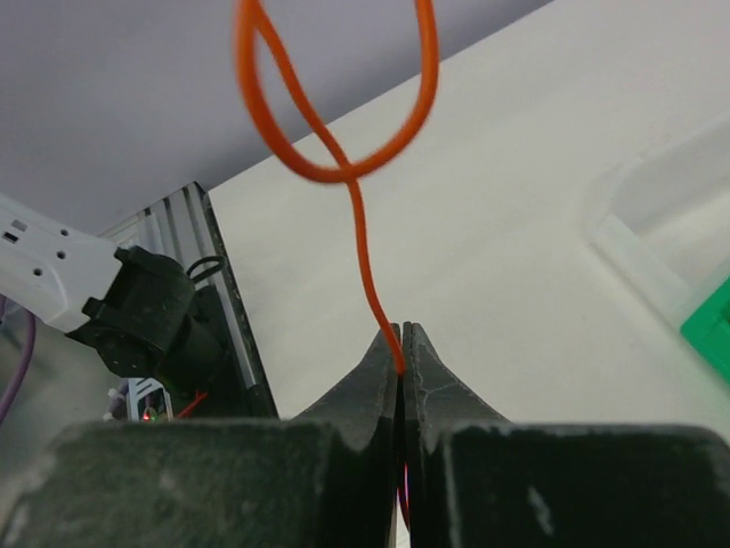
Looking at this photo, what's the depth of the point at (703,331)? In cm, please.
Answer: It's 32 centimetres away.
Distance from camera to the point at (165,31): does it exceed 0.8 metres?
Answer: No.
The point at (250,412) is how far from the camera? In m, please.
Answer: The camera is 0.45 metres from the point at (250,412).
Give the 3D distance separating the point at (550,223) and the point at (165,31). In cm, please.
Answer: Looks like 48 centimetres.
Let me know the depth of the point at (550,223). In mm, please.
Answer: I'd say 463 millimetres.
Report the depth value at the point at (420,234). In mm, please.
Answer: Roughly 511 millimetres.
